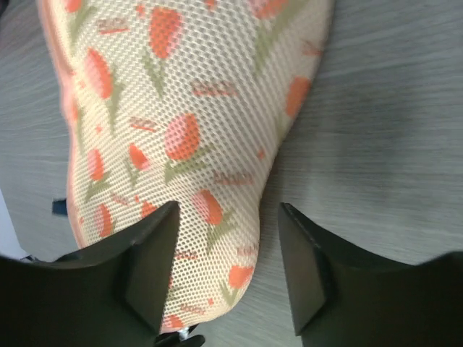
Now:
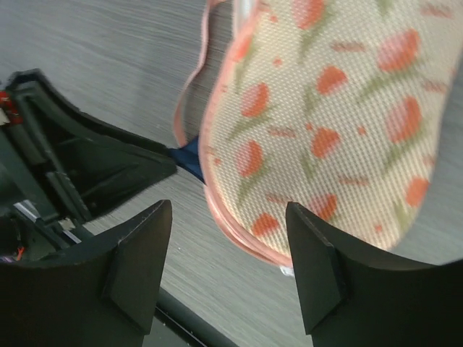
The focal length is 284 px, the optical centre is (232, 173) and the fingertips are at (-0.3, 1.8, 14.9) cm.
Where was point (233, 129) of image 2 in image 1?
[86, 190]
